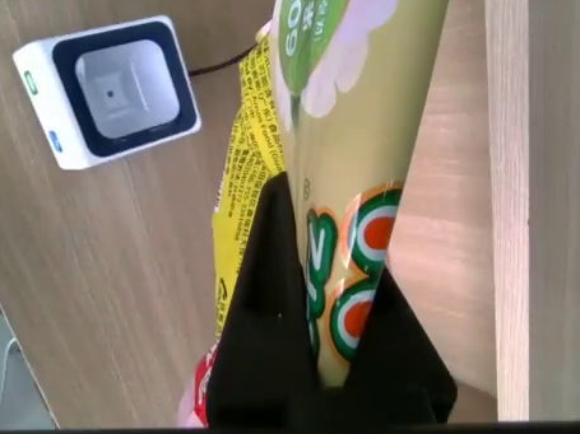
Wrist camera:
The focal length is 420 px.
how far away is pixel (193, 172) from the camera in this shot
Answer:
421 mm
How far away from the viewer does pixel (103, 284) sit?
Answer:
388 mm
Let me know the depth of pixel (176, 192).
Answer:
415 mm
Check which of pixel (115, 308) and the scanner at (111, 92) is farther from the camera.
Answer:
Pixel (115, 308)
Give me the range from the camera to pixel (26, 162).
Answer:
328 mm
